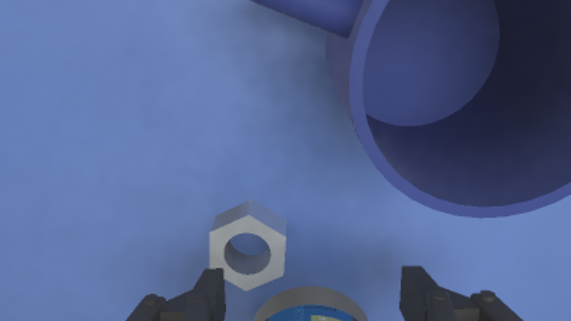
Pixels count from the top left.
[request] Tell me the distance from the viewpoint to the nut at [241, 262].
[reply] 0.209 m.
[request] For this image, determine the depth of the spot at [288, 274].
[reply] 0.220 m.
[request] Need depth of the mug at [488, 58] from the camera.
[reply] 0.184 m.
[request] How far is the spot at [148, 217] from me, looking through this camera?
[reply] 0.212 m.
